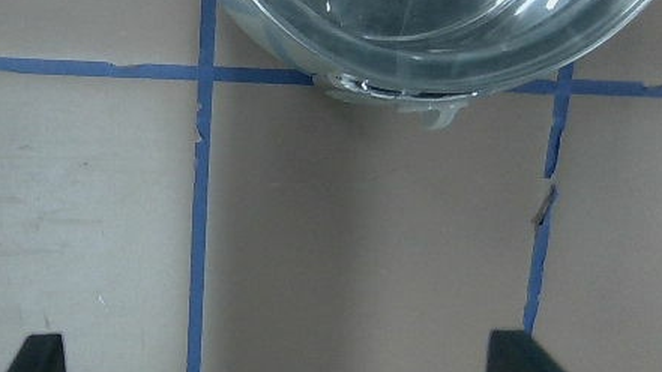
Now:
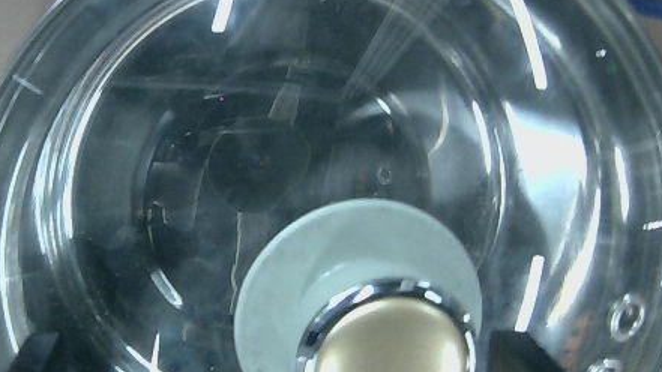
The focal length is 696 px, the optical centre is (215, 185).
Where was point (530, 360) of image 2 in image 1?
on the gripper
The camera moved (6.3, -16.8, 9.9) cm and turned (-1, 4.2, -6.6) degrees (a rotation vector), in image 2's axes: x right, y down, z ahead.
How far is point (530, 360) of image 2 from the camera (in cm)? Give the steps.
Match in image 1: it moves with the camera, so can't triangulate
Estimated depth ~ 12.5 cm
